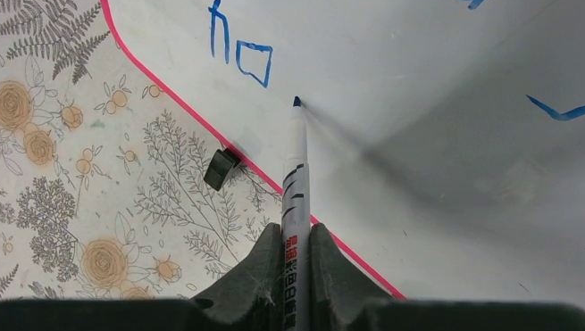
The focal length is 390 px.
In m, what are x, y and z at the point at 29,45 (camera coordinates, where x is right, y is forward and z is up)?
(-0.204, 0.306, 0.093)

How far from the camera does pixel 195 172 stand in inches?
11.01

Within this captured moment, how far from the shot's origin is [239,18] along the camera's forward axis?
16.0cm

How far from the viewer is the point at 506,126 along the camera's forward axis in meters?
0.113

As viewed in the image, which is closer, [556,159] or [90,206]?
[556,159]

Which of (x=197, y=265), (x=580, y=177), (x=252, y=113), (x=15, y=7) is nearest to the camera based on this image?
(x=580, y=177)

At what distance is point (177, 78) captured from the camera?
0.233 metres

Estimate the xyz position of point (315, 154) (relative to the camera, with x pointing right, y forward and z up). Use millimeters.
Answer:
(11, 190, 5)

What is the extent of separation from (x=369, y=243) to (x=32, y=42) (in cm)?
29.6

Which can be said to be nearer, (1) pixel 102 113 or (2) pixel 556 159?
(2) pixel 556 159

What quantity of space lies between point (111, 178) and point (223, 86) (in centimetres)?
14.5

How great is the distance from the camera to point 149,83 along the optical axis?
285 mm

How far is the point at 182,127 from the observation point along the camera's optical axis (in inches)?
11.05

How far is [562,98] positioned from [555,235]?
5.3 cm

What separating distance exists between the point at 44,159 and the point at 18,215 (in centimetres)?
5.4

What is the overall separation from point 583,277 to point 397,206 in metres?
0.072

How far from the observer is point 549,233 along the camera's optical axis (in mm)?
127

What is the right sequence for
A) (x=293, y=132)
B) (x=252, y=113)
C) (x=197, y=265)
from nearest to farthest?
(x=293, y=132) → (x=252, y=113) → (x=197, y=265)

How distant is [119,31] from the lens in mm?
243

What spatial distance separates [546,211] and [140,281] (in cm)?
27.3

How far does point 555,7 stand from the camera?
0.087 metres

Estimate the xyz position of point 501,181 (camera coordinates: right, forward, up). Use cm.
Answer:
(6.9, 12.6, -0.5)

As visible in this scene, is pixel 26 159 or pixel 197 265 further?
pixel 26 159
